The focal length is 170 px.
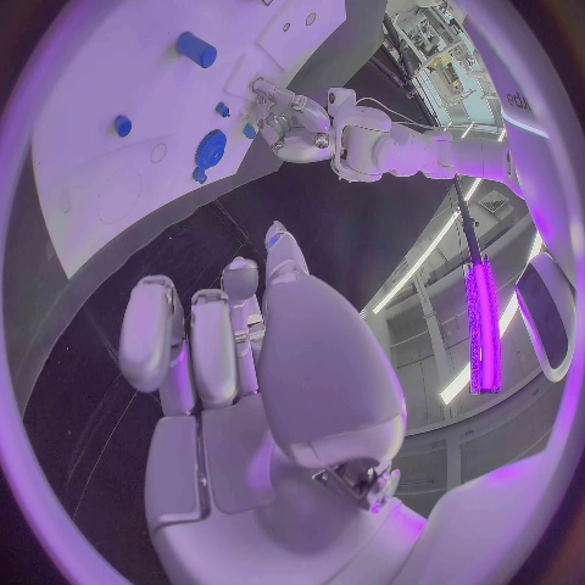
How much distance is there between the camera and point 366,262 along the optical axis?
45.97 inches

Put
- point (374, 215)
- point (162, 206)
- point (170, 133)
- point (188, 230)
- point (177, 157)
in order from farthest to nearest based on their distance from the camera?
point (374, 215), point (188, 230), point (162, 206), point (177, 157), point (170, 133)

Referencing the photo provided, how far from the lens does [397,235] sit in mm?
1094

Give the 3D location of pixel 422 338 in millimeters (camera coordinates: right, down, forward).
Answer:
(2242, 616, 2147)

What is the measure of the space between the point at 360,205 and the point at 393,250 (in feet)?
1.395

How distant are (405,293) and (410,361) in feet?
3.046

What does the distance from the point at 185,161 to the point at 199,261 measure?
58.3 cm

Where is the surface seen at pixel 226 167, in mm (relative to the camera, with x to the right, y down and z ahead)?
(-138, -225, 315)

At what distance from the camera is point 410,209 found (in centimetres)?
101.7

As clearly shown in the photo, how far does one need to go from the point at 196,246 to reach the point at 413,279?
3.017 metres

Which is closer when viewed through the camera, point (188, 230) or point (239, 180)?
point (239, 180)

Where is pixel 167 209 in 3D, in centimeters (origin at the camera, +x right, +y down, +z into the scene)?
(-21.1, -11.7, 22.9)

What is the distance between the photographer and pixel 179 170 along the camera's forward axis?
7.54 inches

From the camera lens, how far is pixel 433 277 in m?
2.231

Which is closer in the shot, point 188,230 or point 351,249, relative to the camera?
point 188,230

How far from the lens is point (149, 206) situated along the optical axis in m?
0.179

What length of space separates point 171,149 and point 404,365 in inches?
124.61

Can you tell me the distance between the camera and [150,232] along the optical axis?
0.223 meters

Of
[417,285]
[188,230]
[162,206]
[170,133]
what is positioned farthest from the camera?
[417,285]

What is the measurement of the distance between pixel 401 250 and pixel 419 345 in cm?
189.9

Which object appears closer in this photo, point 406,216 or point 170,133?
point 170,133

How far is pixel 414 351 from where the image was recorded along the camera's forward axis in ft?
7.153

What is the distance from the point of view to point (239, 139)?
0.894ft
